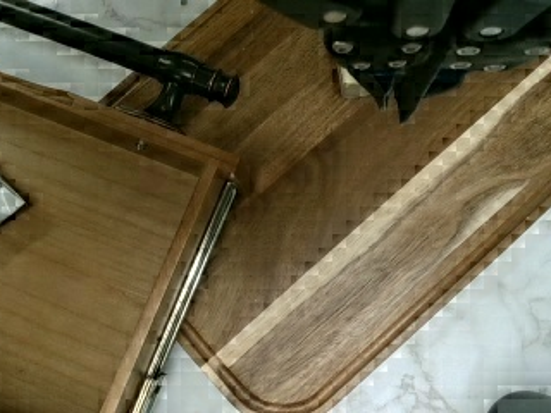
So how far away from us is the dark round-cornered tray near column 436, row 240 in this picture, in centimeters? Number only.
41.8
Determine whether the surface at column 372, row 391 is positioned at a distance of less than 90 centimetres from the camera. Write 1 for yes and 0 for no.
1
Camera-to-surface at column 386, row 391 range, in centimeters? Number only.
40.5
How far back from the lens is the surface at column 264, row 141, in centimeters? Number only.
44.0
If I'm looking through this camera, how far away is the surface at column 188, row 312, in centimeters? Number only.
42.2
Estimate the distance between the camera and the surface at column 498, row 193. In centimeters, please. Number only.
42.1
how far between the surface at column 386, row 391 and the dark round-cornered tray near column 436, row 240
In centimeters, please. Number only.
12.3
